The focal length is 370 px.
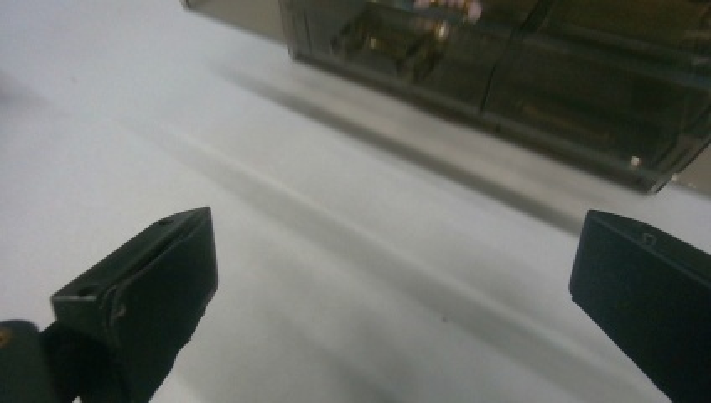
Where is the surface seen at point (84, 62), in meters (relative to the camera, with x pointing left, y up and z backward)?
(0.203, 0.104, -0.271)

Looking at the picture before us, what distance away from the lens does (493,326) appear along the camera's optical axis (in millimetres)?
148

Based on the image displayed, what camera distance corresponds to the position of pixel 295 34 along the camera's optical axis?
0.476 feet

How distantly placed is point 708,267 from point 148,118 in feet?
0.866

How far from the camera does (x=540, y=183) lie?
19.1 centimetres

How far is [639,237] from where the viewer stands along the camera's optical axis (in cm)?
7.4

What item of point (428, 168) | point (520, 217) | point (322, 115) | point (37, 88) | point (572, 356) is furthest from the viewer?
point (37, 88)

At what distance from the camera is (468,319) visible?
0.490 feet

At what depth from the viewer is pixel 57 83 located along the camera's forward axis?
257mm

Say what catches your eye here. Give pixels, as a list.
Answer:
- box (518,57)

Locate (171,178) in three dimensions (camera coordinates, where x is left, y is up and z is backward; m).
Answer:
(0.101, 0.012, -0.200)

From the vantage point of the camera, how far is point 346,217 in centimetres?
18.2

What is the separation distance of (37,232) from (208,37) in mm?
185

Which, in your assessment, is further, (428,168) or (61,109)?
(61,109)

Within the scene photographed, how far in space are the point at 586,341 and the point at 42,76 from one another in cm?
36.8

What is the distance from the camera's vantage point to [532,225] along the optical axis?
17.5cm

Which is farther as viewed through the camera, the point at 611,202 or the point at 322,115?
the point at 322,115

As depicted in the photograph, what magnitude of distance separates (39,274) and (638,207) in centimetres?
28.9
